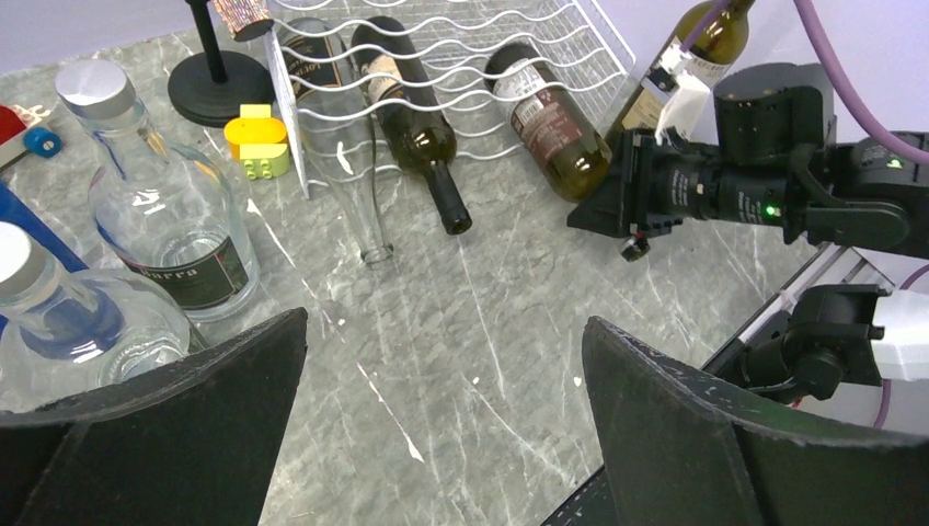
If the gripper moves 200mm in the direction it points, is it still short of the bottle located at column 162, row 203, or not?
nope

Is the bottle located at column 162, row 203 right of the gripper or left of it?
left

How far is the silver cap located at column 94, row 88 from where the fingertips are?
240mm

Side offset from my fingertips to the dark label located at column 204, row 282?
199mm left

